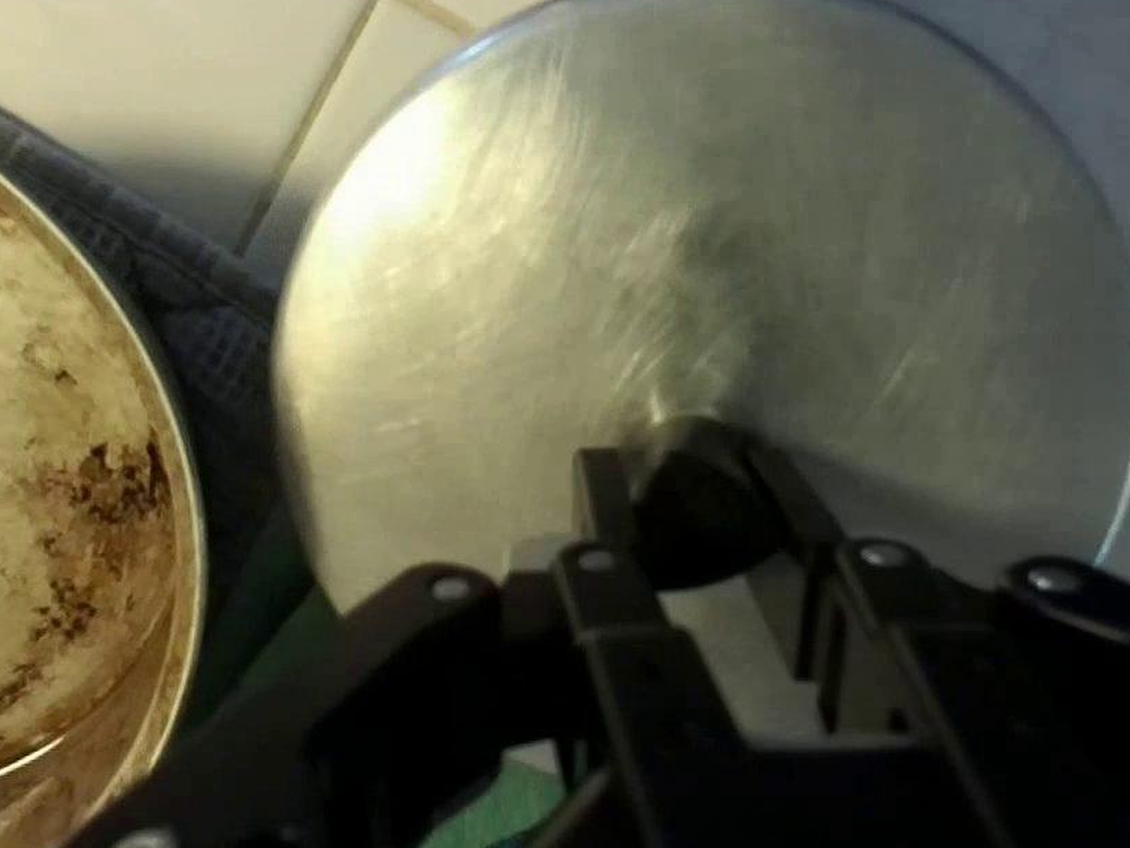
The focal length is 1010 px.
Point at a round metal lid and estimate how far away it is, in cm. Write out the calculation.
Location: (716, 204)
Edge pixels: (285, 298), (1129, 266)
Size in pixels = sqrt((1129 - 285)^2 + (298 - 266)^2) = 845 px
True size: about 13.6 cm
Depth = focal length * true size / size in pixels = 1010 * 13.6 / 845 = 16.3 cm
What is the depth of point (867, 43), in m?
0.152
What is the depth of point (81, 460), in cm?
22.3
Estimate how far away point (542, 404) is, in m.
0.170
